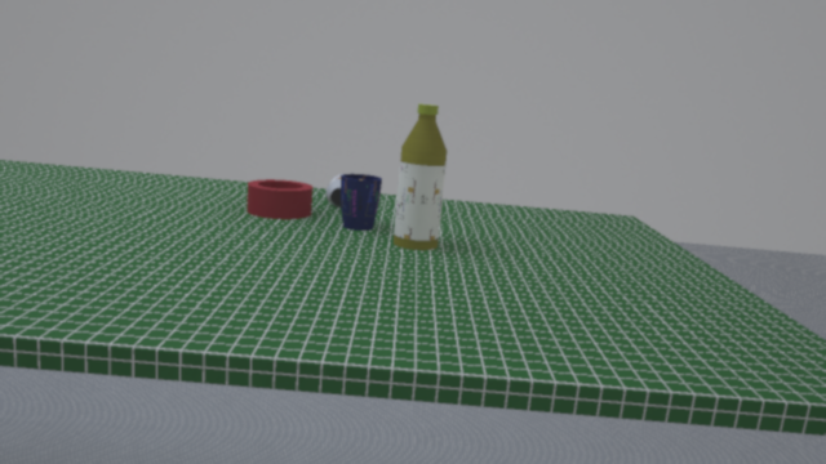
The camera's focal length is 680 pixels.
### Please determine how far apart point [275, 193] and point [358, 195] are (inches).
5.6

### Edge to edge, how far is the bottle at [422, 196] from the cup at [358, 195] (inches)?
2.3

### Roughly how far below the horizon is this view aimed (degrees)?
13

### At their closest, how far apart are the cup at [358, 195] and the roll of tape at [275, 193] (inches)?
2.7

